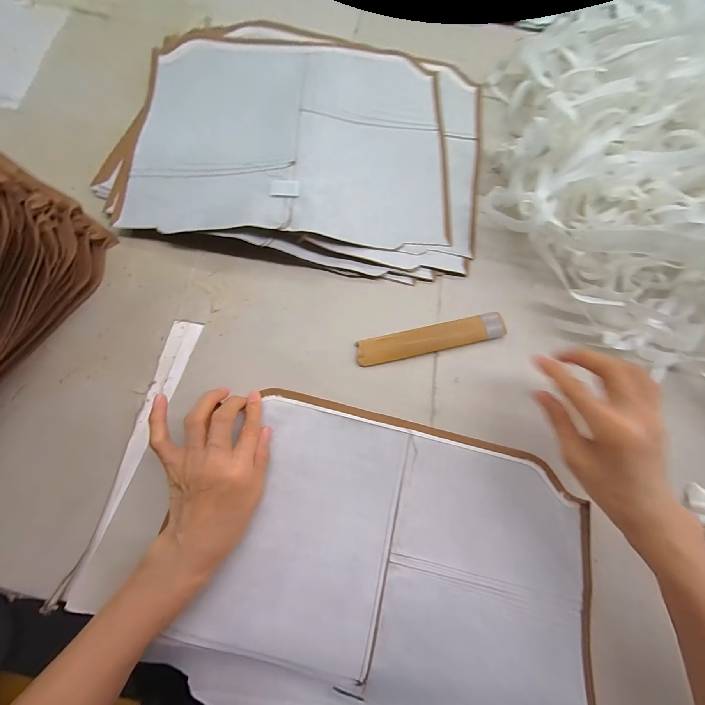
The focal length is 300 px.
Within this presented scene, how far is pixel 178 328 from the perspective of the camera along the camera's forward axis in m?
0.334

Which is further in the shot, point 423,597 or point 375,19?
point 375,19

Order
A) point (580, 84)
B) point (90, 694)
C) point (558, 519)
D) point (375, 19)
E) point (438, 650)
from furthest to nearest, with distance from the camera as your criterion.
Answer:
point (375, 19), point (580, 84), point (558, 519), point (438, 650), point (90, 694)

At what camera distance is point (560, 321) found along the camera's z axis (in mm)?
355

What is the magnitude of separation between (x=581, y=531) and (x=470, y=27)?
70.4 centimetres

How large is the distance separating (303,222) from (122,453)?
304 millimetres

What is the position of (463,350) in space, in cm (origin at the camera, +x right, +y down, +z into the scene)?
(12.6, -0.2, 34.1)

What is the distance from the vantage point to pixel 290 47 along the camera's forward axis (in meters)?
0.434

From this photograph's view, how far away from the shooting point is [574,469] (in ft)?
0.808

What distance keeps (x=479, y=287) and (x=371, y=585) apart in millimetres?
335

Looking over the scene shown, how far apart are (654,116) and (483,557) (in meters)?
0.521

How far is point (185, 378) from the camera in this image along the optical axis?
1.046ft

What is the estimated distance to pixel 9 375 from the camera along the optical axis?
308mm

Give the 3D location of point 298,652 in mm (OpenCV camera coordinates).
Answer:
(-48, 266, 266)

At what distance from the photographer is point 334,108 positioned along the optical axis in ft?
1.297

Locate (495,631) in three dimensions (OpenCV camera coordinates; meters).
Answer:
(0.129, 0.252, 0.271)

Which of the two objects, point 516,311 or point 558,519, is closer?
point 558,519

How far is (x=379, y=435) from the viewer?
1.030 ft

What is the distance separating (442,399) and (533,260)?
212 mm

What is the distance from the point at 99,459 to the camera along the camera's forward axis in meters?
0.291

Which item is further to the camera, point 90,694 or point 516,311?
point 516,311

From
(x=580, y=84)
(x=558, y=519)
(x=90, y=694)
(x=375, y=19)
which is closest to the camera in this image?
(x=90, y=694)

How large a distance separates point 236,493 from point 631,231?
0.465 meters
